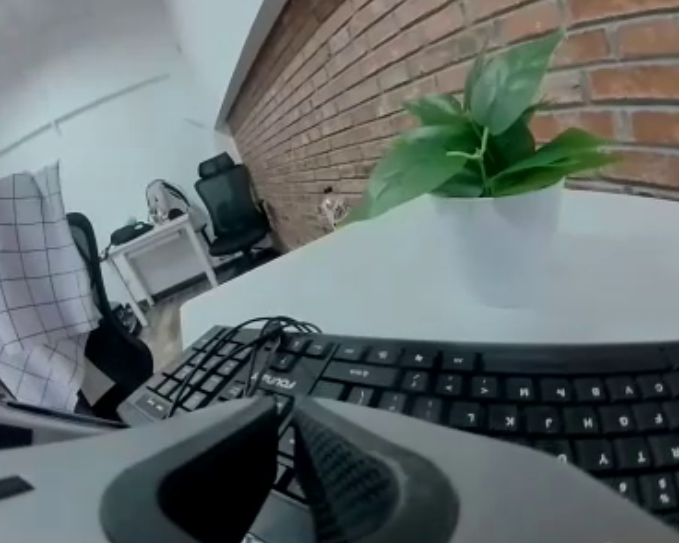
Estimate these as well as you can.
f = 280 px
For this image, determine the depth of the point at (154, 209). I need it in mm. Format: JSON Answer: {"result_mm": 2113}
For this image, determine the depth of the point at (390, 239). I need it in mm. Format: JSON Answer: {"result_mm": 427}
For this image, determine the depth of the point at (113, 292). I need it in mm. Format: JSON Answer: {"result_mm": 2173}
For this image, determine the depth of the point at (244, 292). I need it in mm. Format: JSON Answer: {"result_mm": 382}
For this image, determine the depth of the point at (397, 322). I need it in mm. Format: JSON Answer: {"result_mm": 249}
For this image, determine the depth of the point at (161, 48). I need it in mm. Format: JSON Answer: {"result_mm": 1875}
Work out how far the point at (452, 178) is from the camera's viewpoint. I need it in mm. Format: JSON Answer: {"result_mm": 196}
